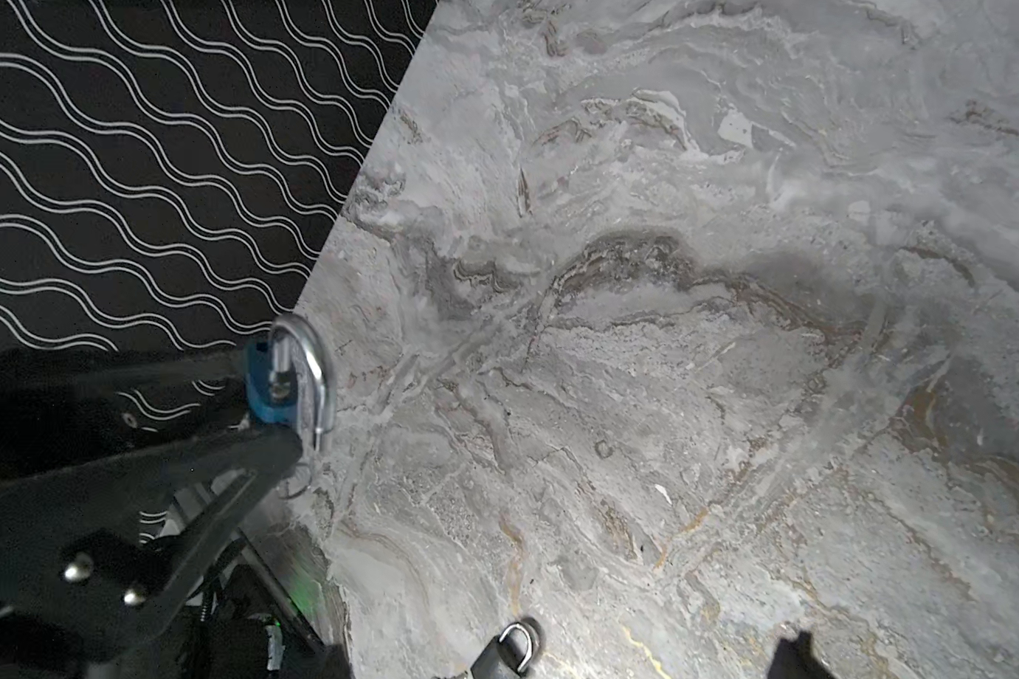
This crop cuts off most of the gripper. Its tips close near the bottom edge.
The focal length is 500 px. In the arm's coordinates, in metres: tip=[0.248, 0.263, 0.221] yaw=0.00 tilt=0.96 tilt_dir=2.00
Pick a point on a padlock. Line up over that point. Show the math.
Padlock: pixel (499, 669)
Going straight down, the gripper lands at: (758, 623)
Offset right in the picture ≈ -0.164 m
Offset up in the picture ≈ -0.027 m
Picture right, in the arm's axes = (cos(yaw), sin(yaw)) = (cos(0.00), sin(0.00)) = (1.000, 0.000)
Picture up, in the arm's axes = (-sin(yaw), cos(yaw)) = (0.000, 1.000)
Move = offset right * picture right + offset up * picture up = -0.164 * (1.000, 0.000) + (-0.027) * (0.000, 1.000) = (-0.164, -0.027) m
Goal = tip + move = (0.248, 0.263) + (-0.164, -0.027) = (0.084, 0.236) m
Distance to move = sqrt((-0.164)^2 + (-0.027)^2) = 0.166 m
Already lined up (within 0.02 m)? 0.166 >= 0.02, so no
